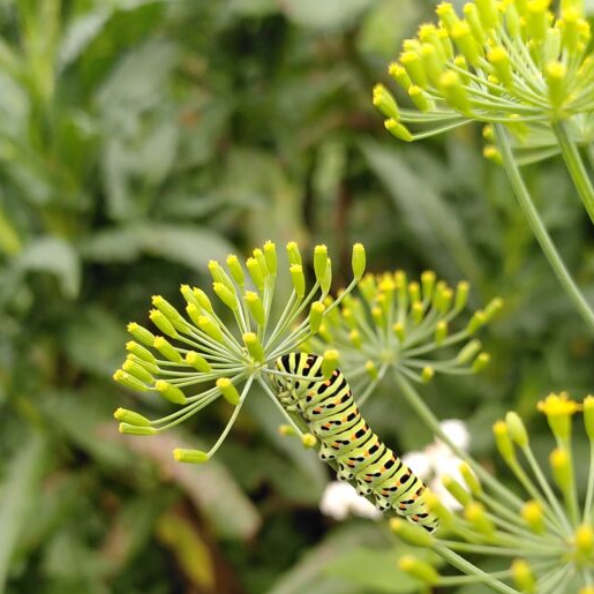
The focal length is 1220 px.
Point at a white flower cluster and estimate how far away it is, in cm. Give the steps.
Position in the image: (415, 461)
Opposite edges: (324, 513), (468, 445)
Apparent size = sqrt((468 - 324)^2 + (513 - 445)^2) = 159 px
True size: about 3.0 cm
Depth = focal length * true size / apparent size = 1220 * 3.0 / 159 = 23.0 cm
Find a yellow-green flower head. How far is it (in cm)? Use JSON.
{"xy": [593, 512], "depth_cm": 14.3}
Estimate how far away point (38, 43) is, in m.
0.338
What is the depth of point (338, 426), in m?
0.156
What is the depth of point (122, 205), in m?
0.340
